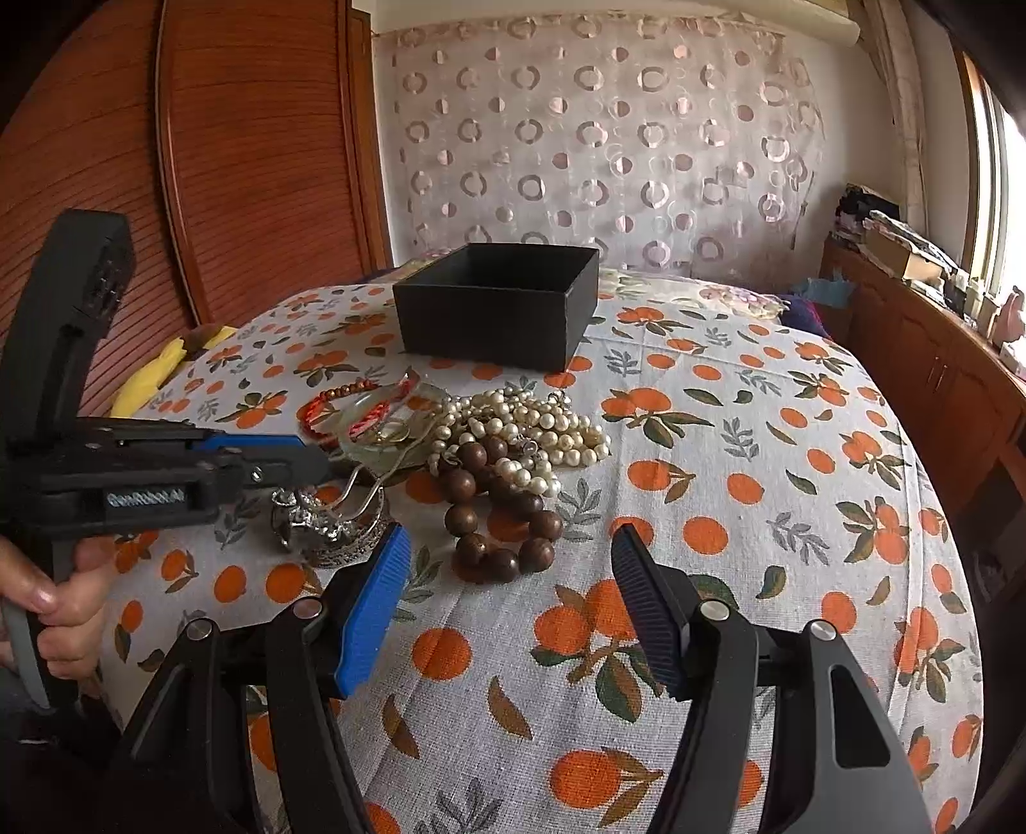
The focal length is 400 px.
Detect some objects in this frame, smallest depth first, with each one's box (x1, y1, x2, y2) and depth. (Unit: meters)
1. silver bracelet: [271, 487, 391, 568], 0.158 m
2. pearl necklace: [427, 386, 610, 498], 0.192 m
3. black box: [394, 244, 599, 372], 0.232 m
4. red bead bracelet: [298, 379, 380, 447], 0.240 m

